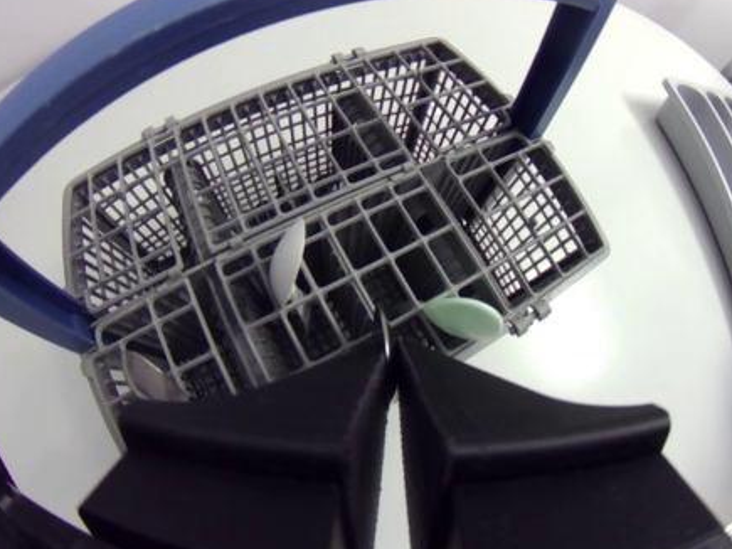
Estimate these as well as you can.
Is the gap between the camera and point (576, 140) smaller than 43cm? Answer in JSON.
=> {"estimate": true}
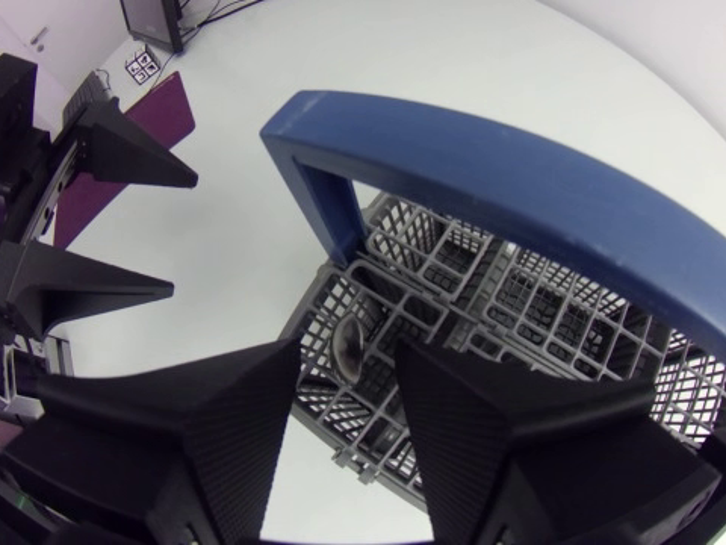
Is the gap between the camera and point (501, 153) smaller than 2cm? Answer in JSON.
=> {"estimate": false}
